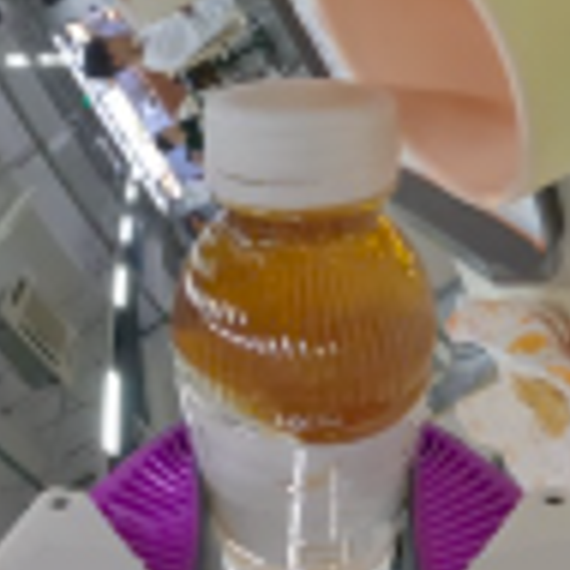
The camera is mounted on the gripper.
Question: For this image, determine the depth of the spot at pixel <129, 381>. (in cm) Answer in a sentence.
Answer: Measured from the camera, the spot at pixel <129, 381> is 563.8cm away.

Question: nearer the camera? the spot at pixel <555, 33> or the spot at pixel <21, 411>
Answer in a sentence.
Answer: Of the spot at pixel <555, 33> and the spot at pixel <21, 411>, the one in front from the camera's view is the spot at pixel <555, 33>.

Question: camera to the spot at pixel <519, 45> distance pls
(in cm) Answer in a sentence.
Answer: The spot at pixel <519, 45> sits 7.2cm from the camera.

